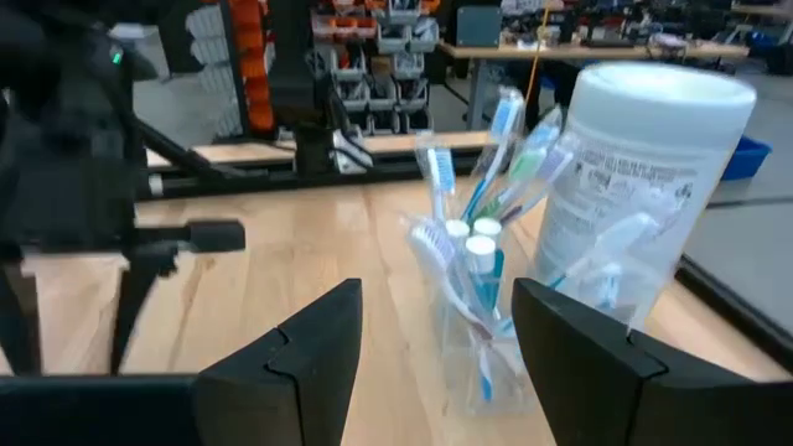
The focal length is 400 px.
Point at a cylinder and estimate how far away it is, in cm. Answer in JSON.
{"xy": [659, 115], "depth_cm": 23.3}
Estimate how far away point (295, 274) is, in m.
0.416
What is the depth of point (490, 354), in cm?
26.4
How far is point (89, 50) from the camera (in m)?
0.213
